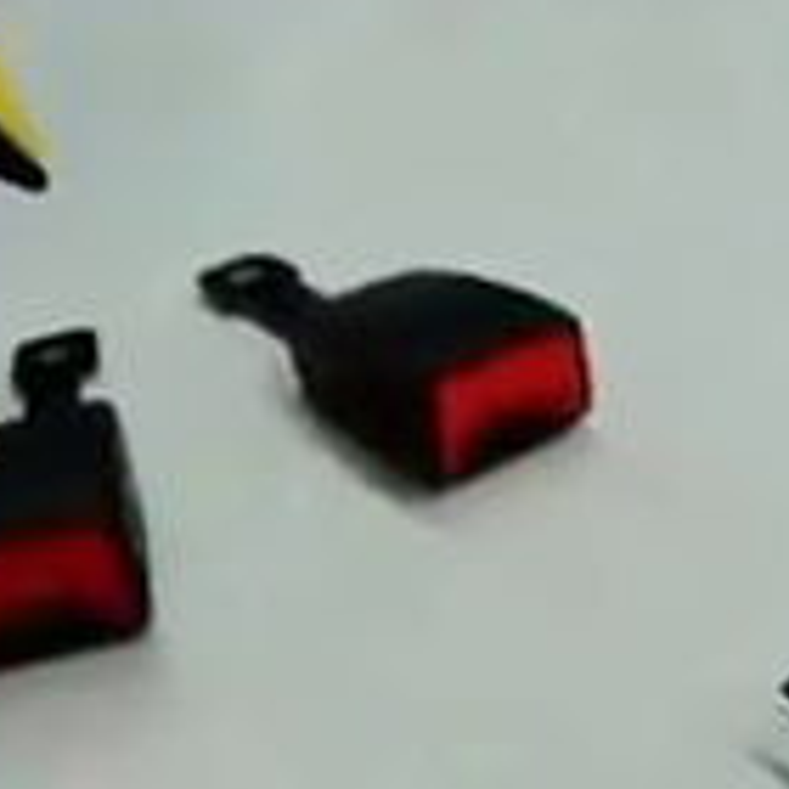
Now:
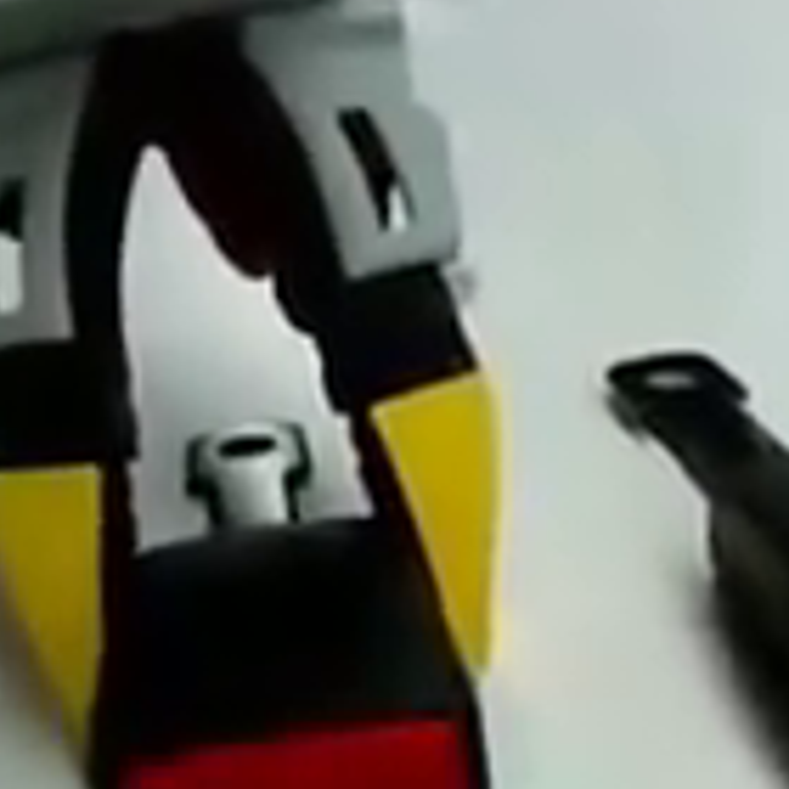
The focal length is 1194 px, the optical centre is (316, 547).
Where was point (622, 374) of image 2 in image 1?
[210, 279]
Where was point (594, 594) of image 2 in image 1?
[219, 414]
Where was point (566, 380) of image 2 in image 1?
[172, 294]
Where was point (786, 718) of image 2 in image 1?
[360, 441]
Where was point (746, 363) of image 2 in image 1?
[293, 254]
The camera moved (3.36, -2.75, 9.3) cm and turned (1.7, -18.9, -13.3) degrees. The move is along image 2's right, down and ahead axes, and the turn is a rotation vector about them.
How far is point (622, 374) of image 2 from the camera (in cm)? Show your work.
Same point in image 1: (210, 279)
Lens distortion: too large to triangulate
Estimated depth: about 27.3 cm
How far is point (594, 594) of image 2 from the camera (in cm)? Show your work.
Same point in image 1: (219, 414)
Lens distortion: small
With the camera's turn undone = (219, 414) rotated by (-1.7, 18.9, 13.3) degrees = (646, 474)
Parallax in y = 474 - 594 = -120 px
Pixels from centre = 474 - 547 = -73 px
Depth = (focal length * move down - pixels from centre * move ahead) / parallax = (1194 * (-2.75) - (-73) * 9.3) / (-120) = (-3283.5 - (-678.9)) / (-120) = -2604.6 / (-120) = 21.7 cm
